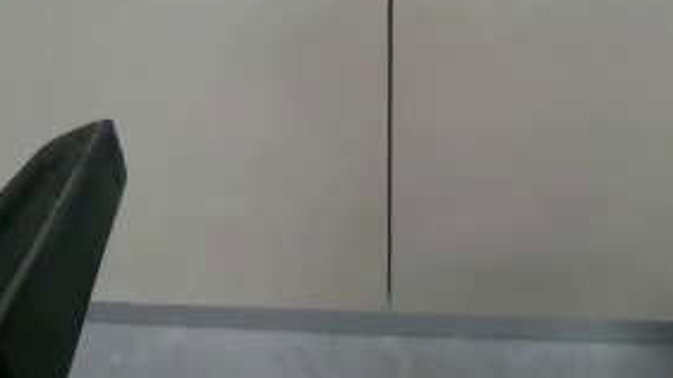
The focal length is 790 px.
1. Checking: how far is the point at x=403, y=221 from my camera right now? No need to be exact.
64 cm
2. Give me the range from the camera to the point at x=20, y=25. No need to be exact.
54 cm
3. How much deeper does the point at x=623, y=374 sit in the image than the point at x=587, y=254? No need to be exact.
14 cm
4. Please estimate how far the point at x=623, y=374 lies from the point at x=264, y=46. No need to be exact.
51 cm
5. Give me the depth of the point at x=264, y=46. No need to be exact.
53 cm
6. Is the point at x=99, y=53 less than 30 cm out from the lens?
no
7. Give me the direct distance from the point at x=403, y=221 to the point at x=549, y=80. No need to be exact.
18 cm
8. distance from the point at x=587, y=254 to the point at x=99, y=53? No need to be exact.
42 cm
